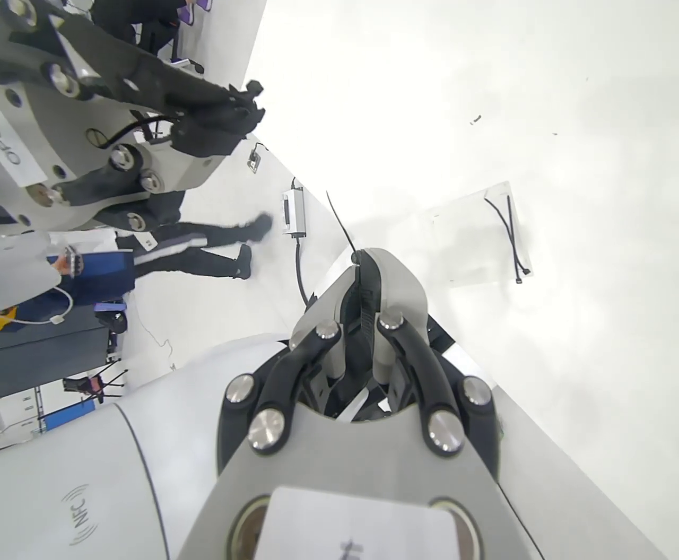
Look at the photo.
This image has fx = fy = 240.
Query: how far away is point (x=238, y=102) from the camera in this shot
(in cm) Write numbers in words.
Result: Nine centimetres.
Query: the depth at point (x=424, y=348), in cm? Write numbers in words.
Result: Seven centimetres.
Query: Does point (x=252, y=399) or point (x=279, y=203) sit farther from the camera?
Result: Point (x=279, y=203).
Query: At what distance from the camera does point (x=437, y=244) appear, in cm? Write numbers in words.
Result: Thirty centimetres.
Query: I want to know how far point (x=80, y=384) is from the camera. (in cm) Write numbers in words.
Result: Three hundred eighty-five centimetres.
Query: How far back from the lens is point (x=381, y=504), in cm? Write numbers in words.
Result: Five centimetres.
